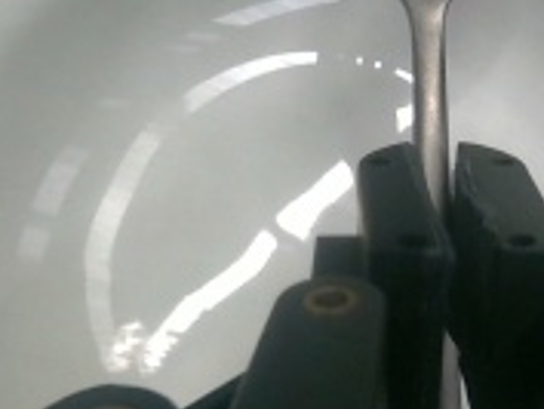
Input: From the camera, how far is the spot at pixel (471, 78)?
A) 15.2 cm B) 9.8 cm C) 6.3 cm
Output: A)
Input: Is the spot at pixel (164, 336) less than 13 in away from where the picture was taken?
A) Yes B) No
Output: A)
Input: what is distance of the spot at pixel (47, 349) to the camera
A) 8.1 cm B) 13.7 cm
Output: B)
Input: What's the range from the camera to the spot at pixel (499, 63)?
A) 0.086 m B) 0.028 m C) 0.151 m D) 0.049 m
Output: C)
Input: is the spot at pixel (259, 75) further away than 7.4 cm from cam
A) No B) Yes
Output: B)
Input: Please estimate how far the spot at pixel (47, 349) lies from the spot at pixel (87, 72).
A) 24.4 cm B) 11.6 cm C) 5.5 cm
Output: C)
